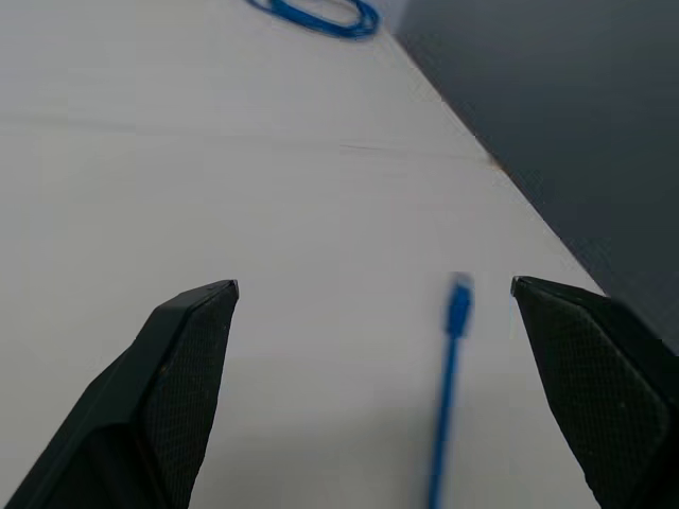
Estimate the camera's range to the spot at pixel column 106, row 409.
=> 5.8 cm
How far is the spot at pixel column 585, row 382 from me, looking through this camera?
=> 7.3 cm
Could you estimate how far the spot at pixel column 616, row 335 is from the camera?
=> 6.8 cm
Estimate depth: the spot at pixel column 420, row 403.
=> 16.7 cm
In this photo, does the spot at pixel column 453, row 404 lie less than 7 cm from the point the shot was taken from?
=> No
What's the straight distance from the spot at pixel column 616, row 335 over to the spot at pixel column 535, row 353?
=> 2.8 cm
